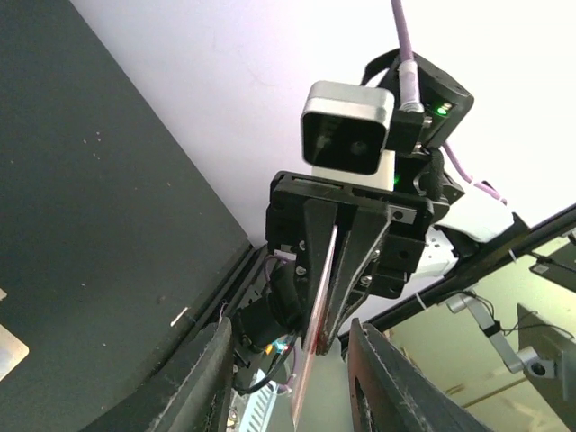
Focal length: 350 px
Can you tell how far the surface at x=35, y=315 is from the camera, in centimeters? 27.6 centimeters or so.
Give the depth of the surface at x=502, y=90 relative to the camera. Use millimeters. Approximately 652 millimeters.
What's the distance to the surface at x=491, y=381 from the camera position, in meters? Around 2.817 meters.
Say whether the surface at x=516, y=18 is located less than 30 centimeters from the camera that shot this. Nope
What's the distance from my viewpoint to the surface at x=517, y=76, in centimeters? 64.3 centimeters from the camera.
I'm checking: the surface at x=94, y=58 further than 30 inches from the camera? Nope
